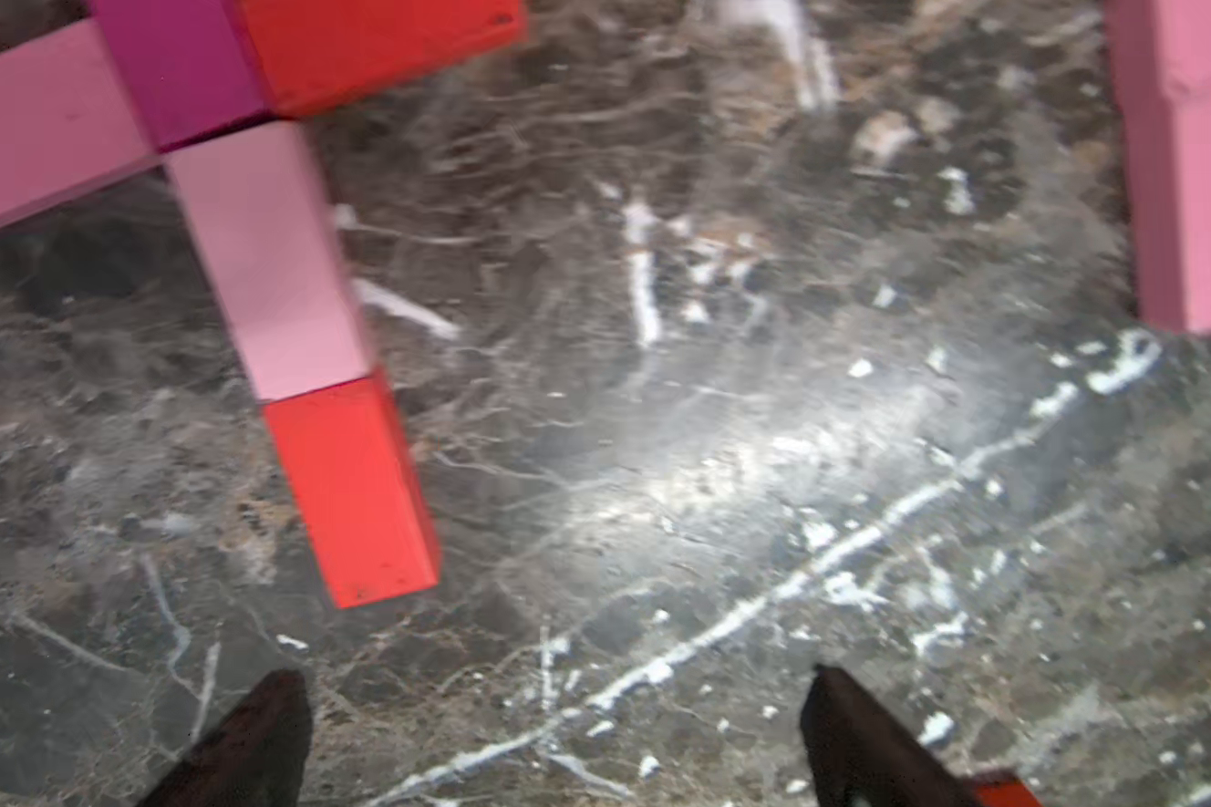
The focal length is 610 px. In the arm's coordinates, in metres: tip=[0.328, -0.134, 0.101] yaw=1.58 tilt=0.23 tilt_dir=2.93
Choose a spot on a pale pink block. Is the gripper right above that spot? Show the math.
Pale pink block: at (243, 178)
Where the gripper would land: (538, 459)
Offset right in the picture ≈ -0.070 m
Offset up in the picture ≈ 0.075 m
Picture right, in the arm's axes = (cos(yaw), sin(yaw)) = (cos(1.58), sin(1.58)) = (-0.009, 1.000)
Picture up, in the arm's axes = (-sin(yaw), cos(yaw)) = (-1.000, -0.009)
Move = offset right × picture right + offset up × picture up = -0.070 × (-0.009, 1.000) + 0.075 × (-1.000, -0.009) = (-0.074, -0.071) m
Goal = tip + move = (0.328, -0.134) + (-0.074, -0.071) = (0.254, -0.205) m
Distance to move = √((-0.074)² + (-0.071)²) = 0.103 m
Lined up (within 0.02 m)? 0.103 ≥ 0.02, so no
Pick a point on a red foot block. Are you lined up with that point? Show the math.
Red foot block: at (335, 429)
Where the gripper would land: (538, 459)
Offset right in the picture ≈ -0.054 m
Offset up in the picture ≈ 0.015 m
Picture right, in the arm's axes = (cos(yaw), sin(yaw)) = (cos(1.58), sin(1.58)) = (-0.009, 1.000)
Picture up, in the arm's axes = (-sin(yaw), cos(yaw)) = (-1.000, -0.009)
Move = offset right × picture right + offset up × picture up = -0.054 × (-0.009, 1.000) + 0.015 × (-1.000, -0.009) = (-0.015, -0.054) m
Goal = tip + move = (0.328, -0.134) + (-0.015, -0.054) = (0.313, -0.188) m
Distance to move = √((-0.015)² + (-0.054)²) = 0.056 m
Lined up (within 0.02 m)? 0.056 ≥ 0.02, so no
